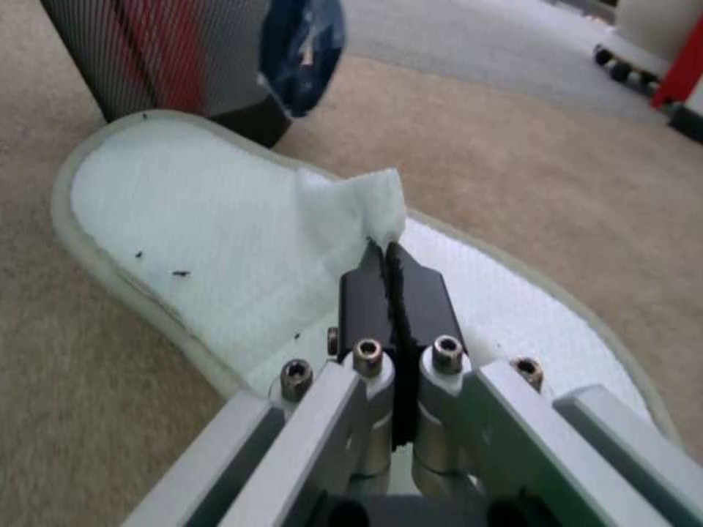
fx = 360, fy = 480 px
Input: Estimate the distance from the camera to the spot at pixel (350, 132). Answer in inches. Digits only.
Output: 17.6
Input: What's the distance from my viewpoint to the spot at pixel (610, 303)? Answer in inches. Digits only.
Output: 14.0
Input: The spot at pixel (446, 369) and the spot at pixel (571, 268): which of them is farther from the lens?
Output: spot at pixel (571, 268)
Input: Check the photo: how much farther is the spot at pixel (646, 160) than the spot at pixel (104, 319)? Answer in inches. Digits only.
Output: 20.2
